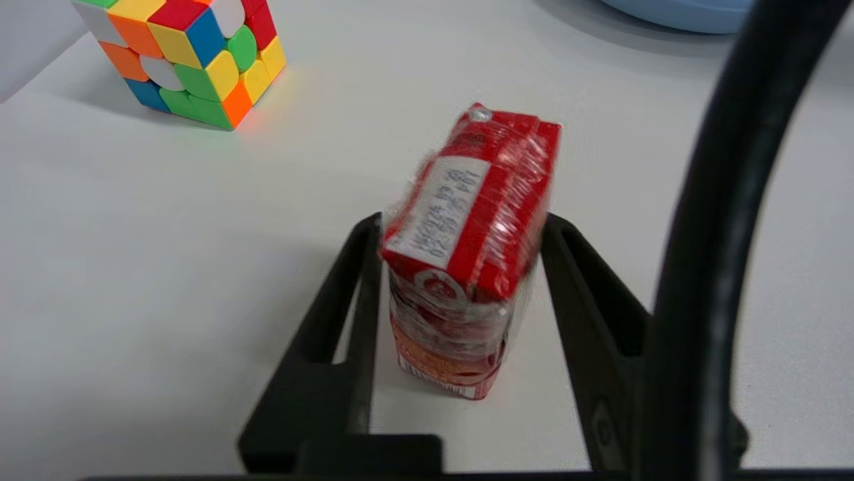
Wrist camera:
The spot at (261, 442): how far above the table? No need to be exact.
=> 0.07 metres
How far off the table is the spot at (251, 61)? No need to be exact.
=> 0.02 metres
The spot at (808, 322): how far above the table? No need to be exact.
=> 0.00 metres
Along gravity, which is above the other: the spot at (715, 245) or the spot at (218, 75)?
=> the spot at (715, 245)
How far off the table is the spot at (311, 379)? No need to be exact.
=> 0.06 metres
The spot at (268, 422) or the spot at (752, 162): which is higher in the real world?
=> the spot at (752, 162)
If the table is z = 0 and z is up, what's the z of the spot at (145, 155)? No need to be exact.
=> 0.00 metres
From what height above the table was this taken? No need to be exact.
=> 0.16 metres
